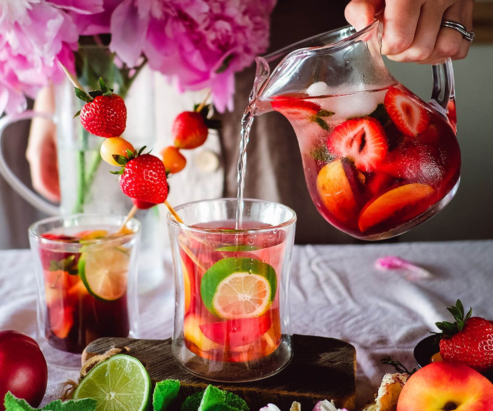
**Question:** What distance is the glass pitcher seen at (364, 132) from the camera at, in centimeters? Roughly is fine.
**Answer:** 49 centimeters

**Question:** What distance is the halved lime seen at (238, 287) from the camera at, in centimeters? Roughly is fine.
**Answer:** 49 centimeters

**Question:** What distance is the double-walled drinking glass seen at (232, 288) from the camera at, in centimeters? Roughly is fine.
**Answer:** 49 centimeters

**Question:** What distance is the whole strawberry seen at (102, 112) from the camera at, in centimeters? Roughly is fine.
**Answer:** 50 centimeters

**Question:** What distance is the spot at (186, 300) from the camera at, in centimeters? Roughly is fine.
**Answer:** 52 centimeters

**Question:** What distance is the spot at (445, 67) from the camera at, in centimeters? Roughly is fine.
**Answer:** 55 centimeters

